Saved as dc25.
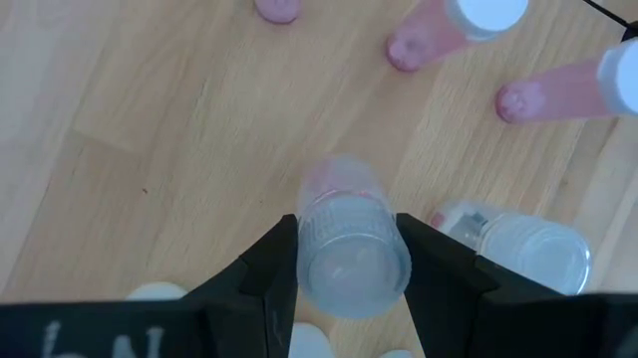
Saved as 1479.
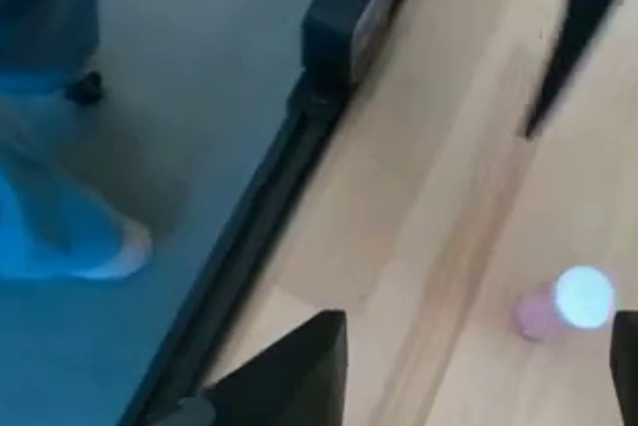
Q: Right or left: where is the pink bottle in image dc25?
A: right
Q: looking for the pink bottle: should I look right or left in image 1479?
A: right
